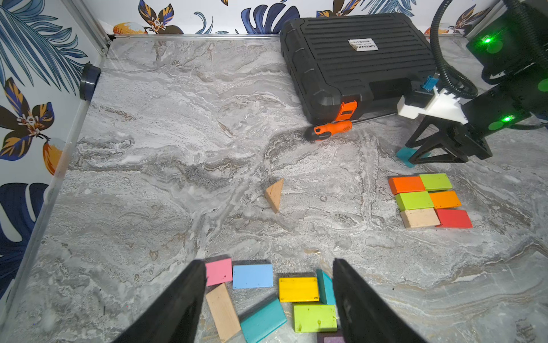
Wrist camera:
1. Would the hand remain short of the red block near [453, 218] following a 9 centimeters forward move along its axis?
yes
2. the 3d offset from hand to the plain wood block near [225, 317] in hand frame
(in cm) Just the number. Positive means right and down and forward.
-6.2, +21.3, +8.4
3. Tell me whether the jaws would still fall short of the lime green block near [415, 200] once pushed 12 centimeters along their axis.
yes
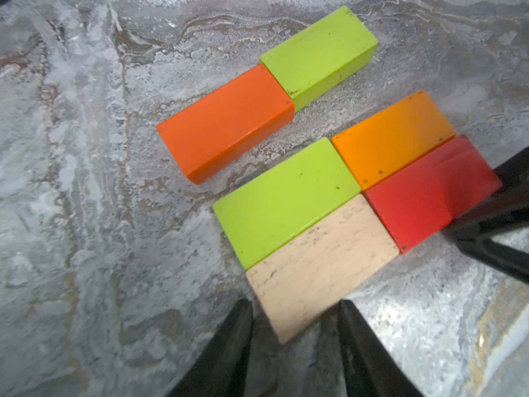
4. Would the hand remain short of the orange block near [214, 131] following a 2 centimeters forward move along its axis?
yes
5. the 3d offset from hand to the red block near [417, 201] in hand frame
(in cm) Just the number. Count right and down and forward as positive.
+5.1, -4.1, +1.9
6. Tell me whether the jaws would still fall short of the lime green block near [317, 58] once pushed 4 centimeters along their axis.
yes
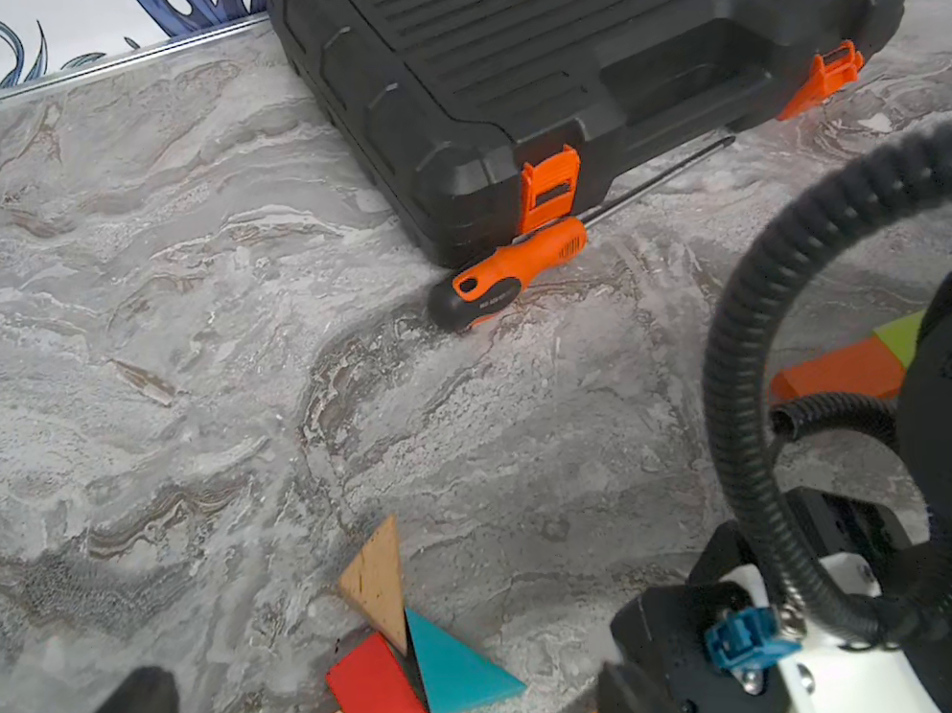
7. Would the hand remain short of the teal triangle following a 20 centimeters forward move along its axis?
no
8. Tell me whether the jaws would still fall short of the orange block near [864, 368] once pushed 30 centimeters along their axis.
no
